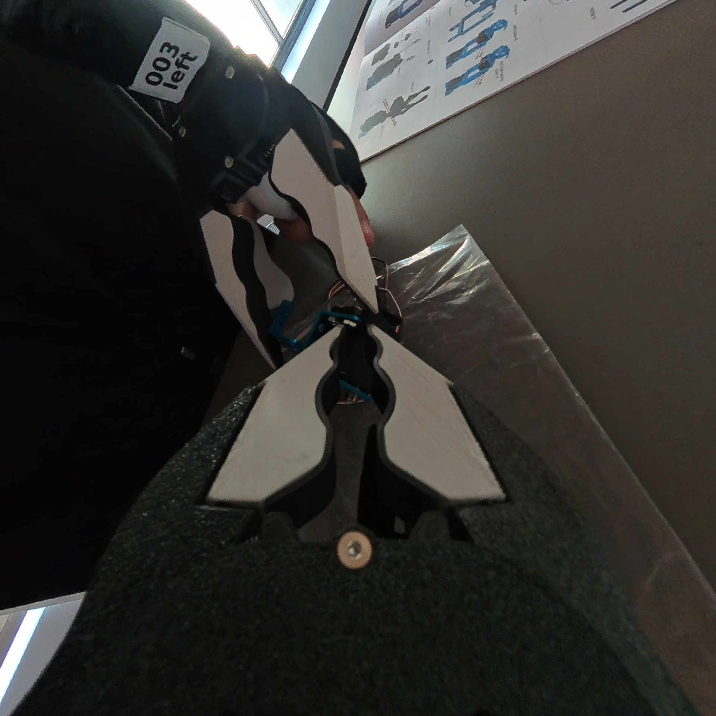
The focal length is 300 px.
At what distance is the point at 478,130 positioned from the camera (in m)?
0.233

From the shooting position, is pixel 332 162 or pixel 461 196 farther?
pixel 461 196

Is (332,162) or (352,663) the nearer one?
(352,663)

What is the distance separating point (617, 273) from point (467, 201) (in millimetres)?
108

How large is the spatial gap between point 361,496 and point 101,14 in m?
0.239

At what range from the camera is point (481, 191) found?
0.209 metres

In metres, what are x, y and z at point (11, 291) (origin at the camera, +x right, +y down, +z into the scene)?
(-0.202, -0.039, 0.176)

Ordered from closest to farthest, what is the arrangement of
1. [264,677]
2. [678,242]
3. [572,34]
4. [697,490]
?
[264,677], [697,490], [678,242], [572,34]

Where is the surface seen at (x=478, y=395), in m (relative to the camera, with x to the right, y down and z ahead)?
(0.063, 0.020, 0.158)

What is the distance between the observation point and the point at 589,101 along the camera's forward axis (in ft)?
0.621

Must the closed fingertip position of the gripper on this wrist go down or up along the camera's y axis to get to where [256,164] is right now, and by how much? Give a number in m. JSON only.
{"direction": "up", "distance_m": 0.093}

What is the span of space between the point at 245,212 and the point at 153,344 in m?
0.132

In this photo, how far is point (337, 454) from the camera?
19.1 cm

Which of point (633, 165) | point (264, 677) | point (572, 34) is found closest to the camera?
point (264, 677)

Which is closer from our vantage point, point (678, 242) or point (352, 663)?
point (352, 663)

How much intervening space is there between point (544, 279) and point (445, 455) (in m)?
0.138

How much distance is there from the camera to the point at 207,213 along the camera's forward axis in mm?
179

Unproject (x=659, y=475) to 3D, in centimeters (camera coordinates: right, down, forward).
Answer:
(11.3, 4.4, 11.2)

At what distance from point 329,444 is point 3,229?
237 millimetres

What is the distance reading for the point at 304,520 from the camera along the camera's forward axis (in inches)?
2.95

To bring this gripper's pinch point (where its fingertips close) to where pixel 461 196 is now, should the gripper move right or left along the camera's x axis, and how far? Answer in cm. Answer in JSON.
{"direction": "right", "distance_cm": 7.6}

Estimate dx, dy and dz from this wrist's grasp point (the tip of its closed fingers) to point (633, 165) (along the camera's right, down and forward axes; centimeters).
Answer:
(14.8, -8.7, 0.8)

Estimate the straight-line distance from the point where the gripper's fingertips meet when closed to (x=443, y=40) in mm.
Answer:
349

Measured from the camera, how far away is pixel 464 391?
0.092 meters

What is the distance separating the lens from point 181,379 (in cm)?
26.6

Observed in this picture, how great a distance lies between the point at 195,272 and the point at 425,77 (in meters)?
0.294

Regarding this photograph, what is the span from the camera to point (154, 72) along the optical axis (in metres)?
0.147
